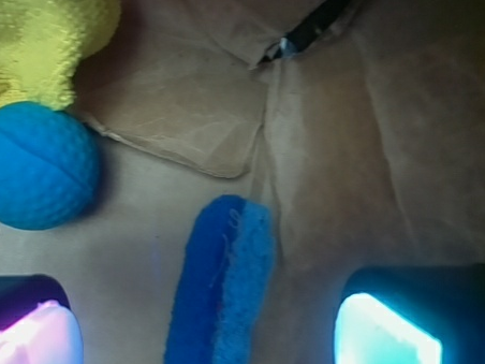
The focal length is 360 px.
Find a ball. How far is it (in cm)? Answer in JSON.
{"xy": [30, 163], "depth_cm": 9.6}
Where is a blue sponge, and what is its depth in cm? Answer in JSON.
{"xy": [230, 249], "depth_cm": 11.4}
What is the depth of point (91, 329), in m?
0.13
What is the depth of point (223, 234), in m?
0.12
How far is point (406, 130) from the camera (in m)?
0.08
